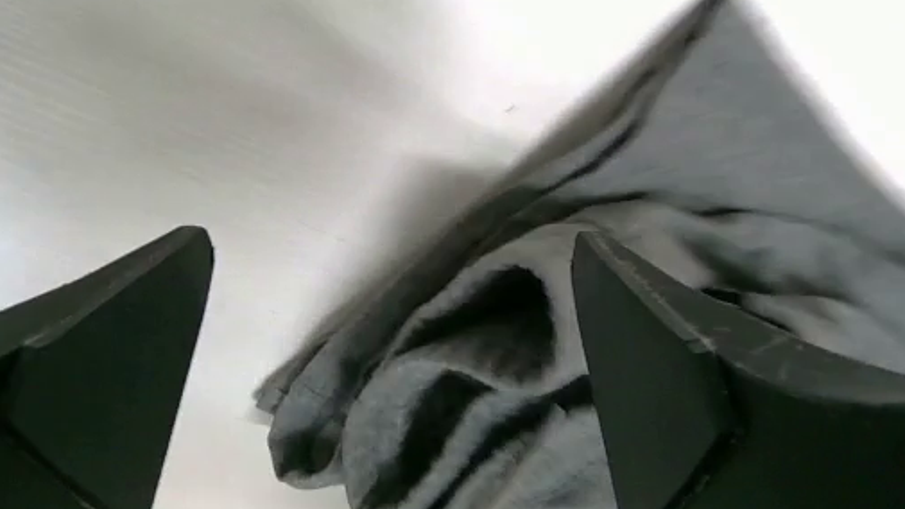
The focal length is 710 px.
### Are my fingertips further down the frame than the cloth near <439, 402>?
No.

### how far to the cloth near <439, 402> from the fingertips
About 5.1 inches from the cloth near <439, 402>.

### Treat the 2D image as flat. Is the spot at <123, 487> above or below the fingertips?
In the 2D image, the spot at <123, 487> is below the fingertips.

